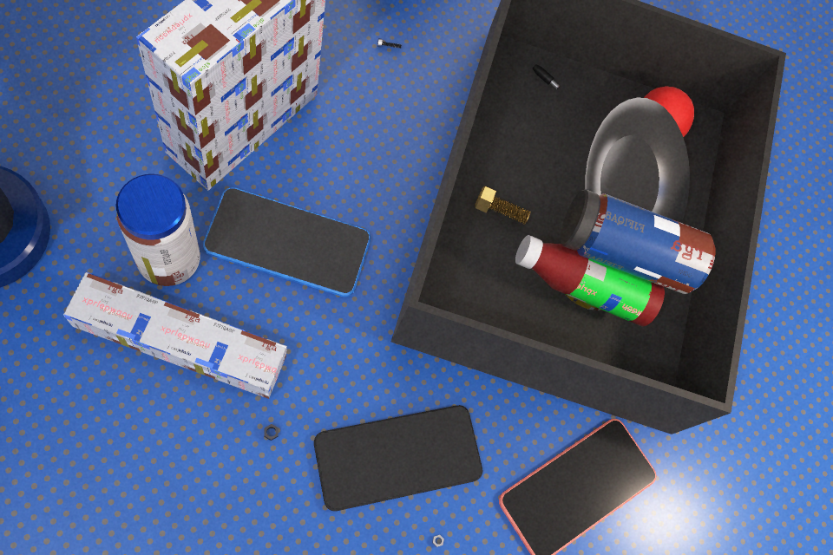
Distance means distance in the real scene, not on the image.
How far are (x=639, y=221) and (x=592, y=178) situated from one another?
0.257 feet

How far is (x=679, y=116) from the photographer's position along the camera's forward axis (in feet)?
3.00

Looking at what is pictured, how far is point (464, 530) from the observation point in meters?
0.80

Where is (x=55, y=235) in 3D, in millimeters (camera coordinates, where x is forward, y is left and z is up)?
(828, 352, 41)

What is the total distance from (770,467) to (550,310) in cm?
27.4

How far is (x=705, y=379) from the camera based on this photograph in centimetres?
80.6

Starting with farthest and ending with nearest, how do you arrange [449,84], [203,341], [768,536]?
[449,84], [768,536], [203,341]

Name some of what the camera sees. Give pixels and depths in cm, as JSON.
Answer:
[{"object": "plug", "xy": [545, 75], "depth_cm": 96.5}, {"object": "bolt", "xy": [500, 205], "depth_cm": 89.2}]

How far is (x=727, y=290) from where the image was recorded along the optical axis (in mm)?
825

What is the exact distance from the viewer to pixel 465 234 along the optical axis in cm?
89.4

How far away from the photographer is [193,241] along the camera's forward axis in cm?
78.2

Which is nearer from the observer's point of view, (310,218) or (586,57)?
(310,218)

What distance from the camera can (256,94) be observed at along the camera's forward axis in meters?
0.80

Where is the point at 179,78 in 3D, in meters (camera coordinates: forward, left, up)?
(0.688, 0.192, 0.161)

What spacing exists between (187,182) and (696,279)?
508 millimetres

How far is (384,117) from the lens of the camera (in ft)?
3.05

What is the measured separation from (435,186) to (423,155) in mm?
37

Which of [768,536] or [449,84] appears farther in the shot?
[449,84]
